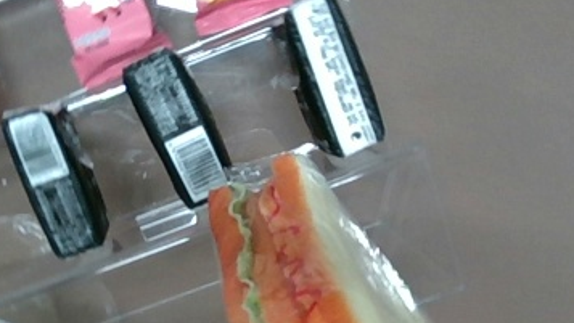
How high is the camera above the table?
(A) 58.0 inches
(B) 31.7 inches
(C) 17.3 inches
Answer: (C) 17.3 inches
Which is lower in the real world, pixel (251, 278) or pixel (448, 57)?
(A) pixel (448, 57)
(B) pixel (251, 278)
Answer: (A) pixel (448, 57)
